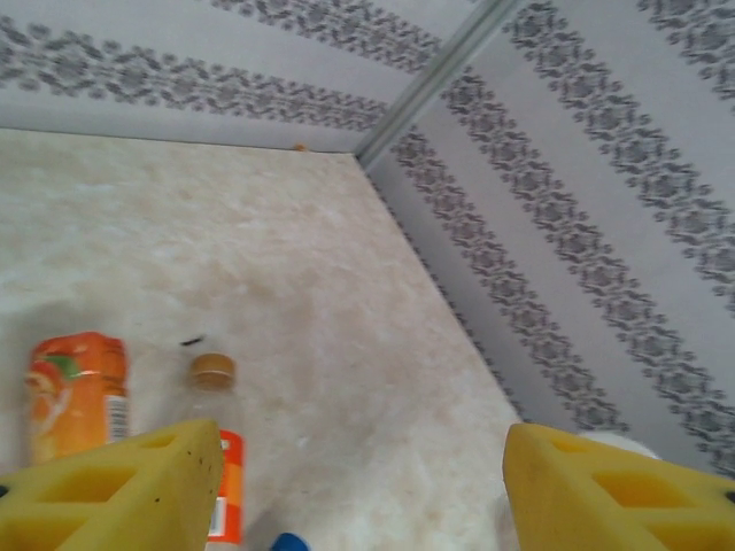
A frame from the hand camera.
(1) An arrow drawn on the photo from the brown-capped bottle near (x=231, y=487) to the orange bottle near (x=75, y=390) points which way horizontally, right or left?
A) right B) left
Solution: B)
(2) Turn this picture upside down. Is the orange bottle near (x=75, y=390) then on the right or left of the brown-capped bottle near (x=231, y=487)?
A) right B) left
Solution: A)
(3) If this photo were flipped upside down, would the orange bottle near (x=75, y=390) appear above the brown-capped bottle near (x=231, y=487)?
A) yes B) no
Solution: B)
